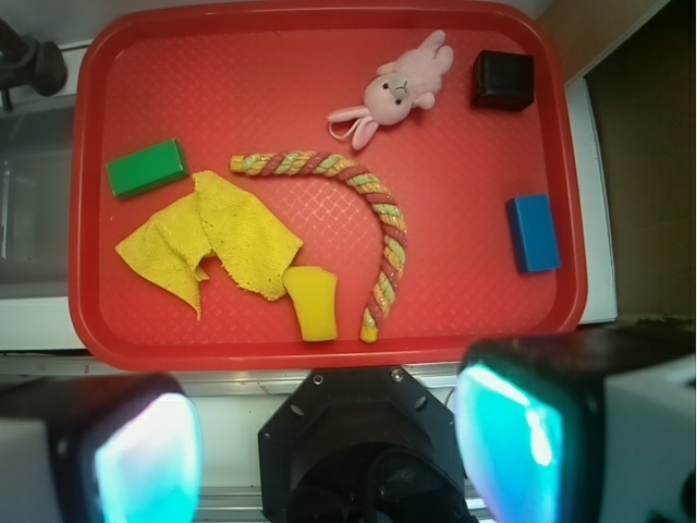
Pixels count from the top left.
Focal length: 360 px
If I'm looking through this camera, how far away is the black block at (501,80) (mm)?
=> Close to 276 mm.
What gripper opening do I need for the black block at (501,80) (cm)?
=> It measures about 5.0 cm.
